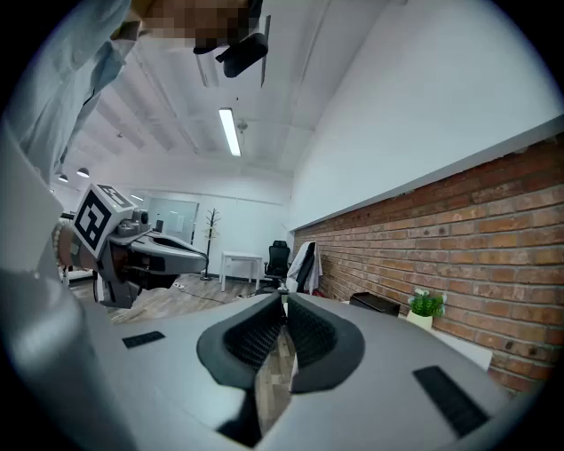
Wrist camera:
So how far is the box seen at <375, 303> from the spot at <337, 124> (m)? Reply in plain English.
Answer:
About 1.72 m.
